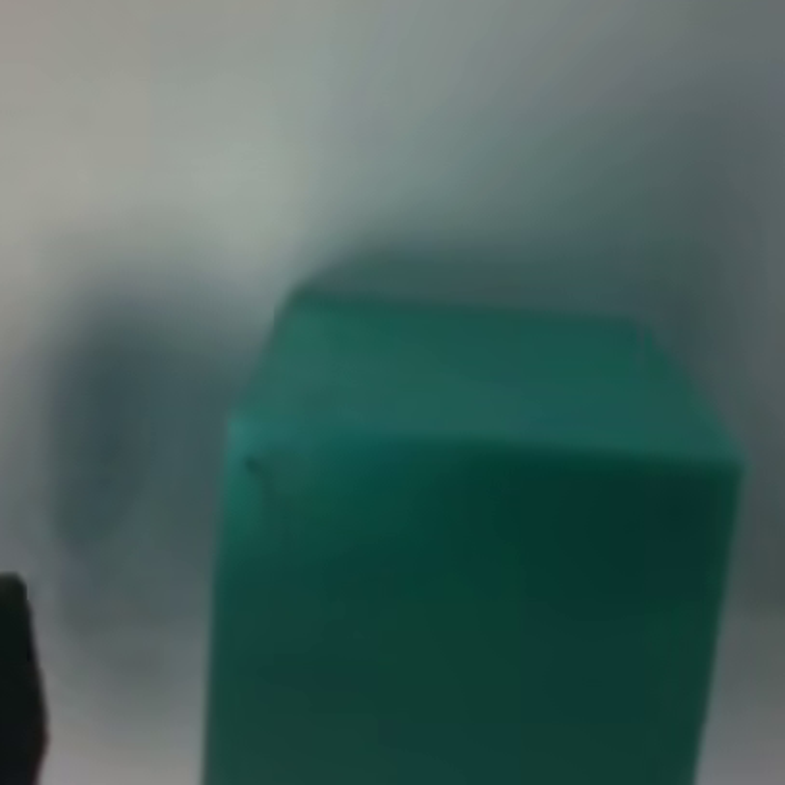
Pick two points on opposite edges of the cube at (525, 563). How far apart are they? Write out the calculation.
Actual size ≈ 4.4 cm
Opposite edges: (218, 530), (724, 585)
Size in pixels = √((724 − 218)² + (585 − 530)²) = 509 px
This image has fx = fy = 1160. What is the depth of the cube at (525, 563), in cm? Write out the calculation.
Distance from the camera = focal length × actual size / size in pixels = 1160 × 4.4 / 509 = 10.0 cm
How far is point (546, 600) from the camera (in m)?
0.10
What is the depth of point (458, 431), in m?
0.10
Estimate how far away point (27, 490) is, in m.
0.14
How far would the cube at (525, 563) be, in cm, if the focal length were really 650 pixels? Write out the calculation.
Distance from the camera = focal length × actual size / size in pixels = 650 × 4.4 / 509 = 5.6 cm
